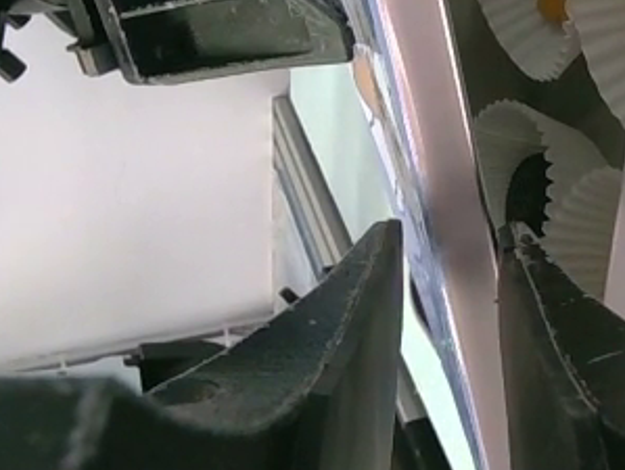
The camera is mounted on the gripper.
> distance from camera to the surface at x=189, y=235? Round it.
It's 83 cm away.
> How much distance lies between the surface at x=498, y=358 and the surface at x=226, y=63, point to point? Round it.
Roughly 14 cm in a straight line.
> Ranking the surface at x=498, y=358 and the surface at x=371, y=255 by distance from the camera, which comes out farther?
The surface at x=498, y=358, it's more distant.
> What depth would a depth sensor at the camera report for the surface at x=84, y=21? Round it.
It's 28 cm away.
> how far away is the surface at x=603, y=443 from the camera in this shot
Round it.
That's 4 cm.
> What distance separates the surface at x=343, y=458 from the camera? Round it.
It's roughly 7 cm from the lens.
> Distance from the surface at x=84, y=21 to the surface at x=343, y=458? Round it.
Approximately 24 cm.
